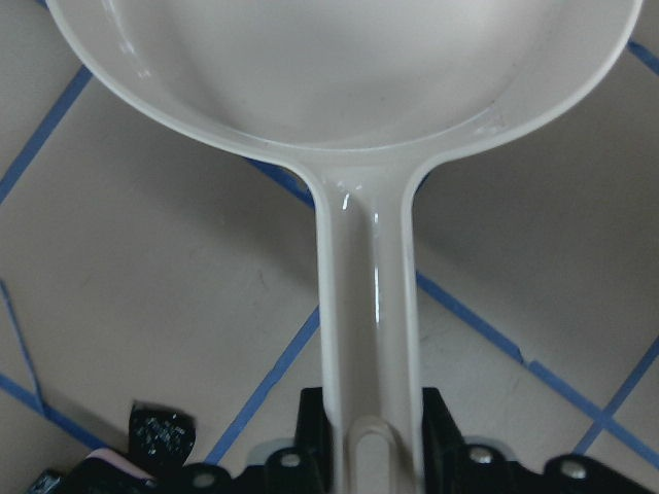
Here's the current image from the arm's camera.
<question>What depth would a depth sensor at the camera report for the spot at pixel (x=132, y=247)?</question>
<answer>It's 351 mm away.</answer>
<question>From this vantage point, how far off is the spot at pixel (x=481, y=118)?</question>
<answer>191 mm.</answer>
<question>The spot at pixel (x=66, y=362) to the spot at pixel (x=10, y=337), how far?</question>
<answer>Looks like 43 mm.</answer>
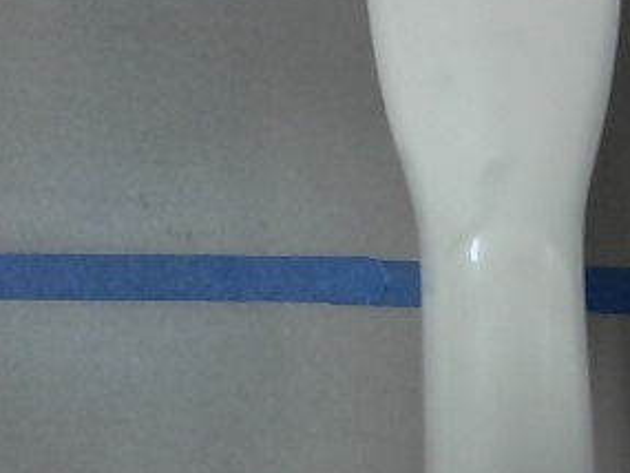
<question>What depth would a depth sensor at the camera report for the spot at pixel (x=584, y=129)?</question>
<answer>It's 139 mm away.</answer>
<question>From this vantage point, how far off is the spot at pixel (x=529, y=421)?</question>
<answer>134 mm.</answer>
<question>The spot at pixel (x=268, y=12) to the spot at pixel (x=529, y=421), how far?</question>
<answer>Looks like 103 mm.</answer>
